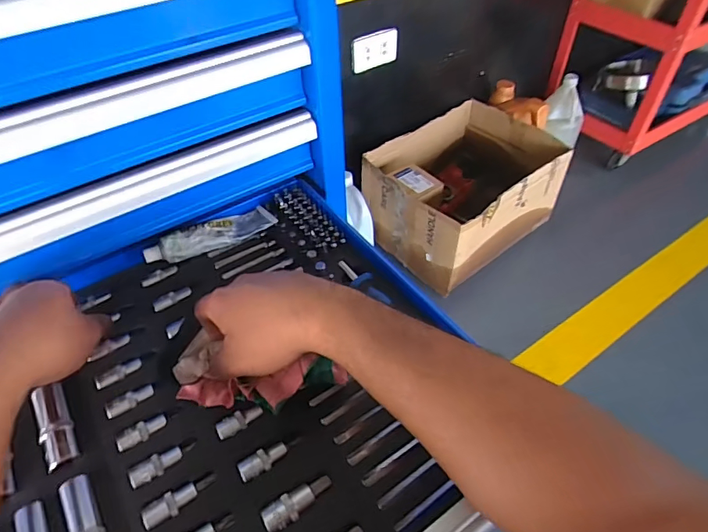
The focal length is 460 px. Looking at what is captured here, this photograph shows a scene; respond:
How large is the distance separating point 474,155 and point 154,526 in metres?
1.27

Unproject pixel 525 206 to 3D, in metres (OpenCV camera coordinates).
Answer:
(0.425, -0.148, 1.151)

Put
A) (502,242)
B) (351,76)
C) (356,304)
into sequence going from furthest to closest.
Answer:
(502,242) → (351,76) → (356,304)

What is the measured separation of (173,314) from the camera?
45.7cm

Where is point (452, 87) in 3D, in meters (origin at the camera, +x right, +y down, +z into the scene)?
(0.277, -0.503, 1.309)

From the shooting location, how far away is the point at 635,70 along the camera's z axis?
130.6cm

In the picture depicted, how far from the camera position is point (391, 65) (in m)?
1.12

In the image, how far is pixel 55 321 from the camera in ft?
1.12

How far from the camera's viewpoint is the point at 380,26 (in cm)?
103.7

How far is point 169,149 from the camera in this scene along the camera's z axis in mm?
482

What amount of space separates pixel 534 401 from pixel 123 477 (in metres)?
0.30

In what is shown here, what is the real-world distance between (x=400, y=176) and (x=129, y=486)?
970 mm

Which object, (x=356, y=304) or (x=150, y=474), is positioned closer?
(x=356, y=304)

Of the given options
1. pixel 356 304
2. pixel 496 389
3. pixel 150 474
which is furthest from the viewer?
pixel 150 474

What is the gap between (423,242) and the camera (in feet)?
3.70

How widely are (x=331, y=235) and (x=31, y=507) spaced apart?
335 millimetres

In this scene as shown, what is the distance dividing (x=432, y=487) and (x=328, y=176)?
341 millimetres

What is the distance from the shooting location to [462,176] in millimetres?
1397

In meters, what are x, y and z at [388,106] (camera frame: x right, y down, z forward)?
(0.089, -0.406, 1.181)

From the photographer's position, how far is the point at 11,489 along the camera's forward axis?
34.6 centimetres

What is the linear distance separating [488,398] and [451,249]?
0.80m

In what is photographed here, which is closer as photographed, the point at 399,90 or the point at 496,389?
the point at 496,389
